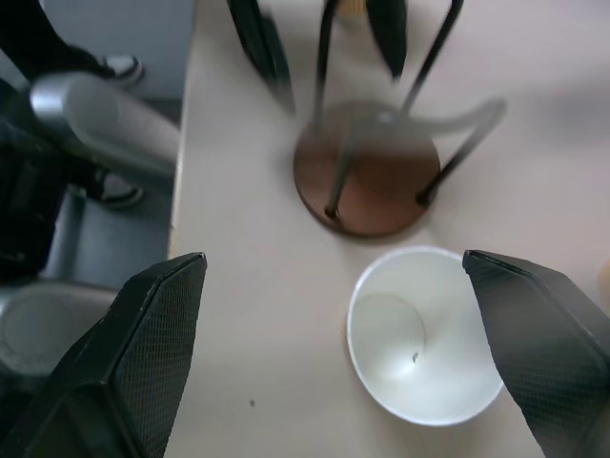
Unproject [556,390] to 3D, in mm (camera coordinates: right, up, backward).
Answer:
(45, -29, -67)

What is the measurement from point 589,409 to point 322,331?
191 millimetres

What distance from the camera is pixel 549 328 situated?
0.07 meters

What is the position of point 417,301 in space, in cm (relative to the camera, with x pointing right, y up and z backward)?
(7.6, -4.9, -24.6)

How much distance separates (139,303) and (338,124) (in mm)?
242

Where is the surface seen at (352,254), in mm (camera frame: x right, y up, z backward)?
(35, -19, -260)

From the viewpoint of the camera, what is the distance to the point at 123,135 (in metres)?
0.41

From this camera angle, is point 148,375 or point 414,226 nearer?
point 148,375

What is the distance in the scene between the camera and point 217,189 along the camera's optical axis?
26.9cm

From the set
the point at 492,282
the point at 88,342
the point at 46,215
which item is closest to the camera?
the point at 88,342

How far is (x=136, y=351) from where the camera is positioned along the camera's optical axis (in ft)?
0.20

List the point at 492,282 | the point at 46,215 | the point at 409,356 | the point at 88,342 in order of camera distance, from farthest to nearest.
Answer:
the point at 46,215
the point at 409,356
the point at 492,282
the point at 88,342

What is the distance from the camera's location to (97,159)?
1.335 feet

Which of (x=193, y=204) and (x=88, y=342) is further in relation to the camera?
(x=193, y=204)

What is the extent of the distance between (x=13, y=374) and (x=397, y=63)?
416 millimetres

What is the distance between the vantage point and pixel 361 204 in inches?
10.47

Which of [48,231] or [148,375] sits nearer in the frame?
[148,375]

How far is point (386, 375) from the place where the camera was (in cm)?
23.9

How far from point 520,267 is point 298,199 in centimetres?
19.8

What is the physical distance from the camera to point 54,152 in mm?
380

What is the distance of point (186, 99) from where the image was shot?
0.952ft

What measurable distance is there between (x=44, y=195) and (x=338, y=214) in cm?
30.7
